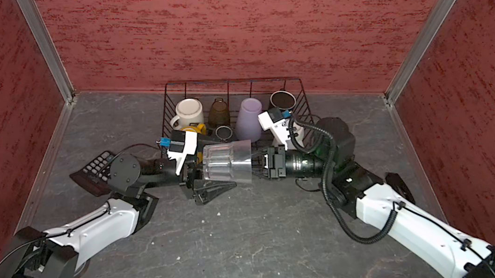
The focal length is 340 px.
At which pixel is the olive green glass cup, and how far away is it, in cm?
(219, 112), 105.4 cm
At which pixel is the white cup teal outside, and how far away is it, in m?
(224, 131), 0.956 m
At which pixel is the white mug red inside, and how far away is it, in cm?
(188, 111), 104.6 cm
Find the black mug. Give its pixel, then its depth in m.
(285, 99), 1.064 m
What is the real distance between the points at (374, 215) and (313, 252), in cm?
36.4
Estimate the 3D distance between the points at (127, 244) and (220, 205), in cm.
26.8
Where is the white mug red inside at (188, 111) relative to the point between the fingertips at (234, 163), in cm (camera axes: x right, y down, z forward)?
-11.9, -11.7, 39.0
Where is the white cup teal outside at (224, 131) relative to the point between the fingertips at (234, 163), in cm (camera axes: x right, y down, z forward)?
-1.2, -5.6, 29.9
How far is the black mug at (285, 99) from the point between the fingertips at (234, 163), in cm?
47.4
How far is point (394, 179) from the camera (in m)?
1.01
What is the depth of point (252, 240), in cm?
89.6
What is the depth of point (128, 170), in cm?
59.1
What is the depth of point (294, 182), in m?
0.68
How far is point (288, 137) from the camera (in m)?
0.69
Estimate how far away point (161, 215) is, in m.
0.94
